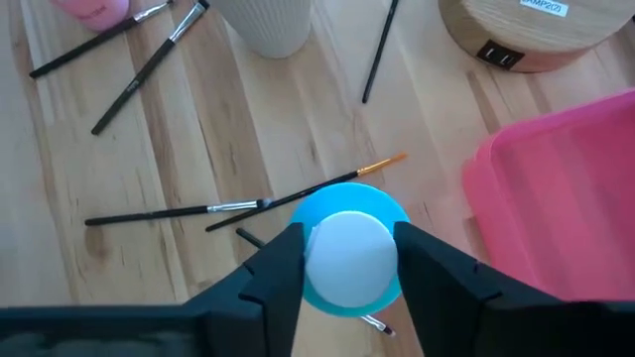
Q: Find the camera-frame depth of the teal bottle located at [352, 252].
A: Approximately 9.2 centimetres.
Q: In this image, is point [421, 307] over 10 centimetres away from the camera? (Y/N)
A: N.
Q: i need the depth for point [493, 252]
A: Approximately 23.4 centimetres.
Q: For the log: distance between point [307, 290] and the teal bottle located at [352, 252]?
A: Approximately 2.2 centimetres.
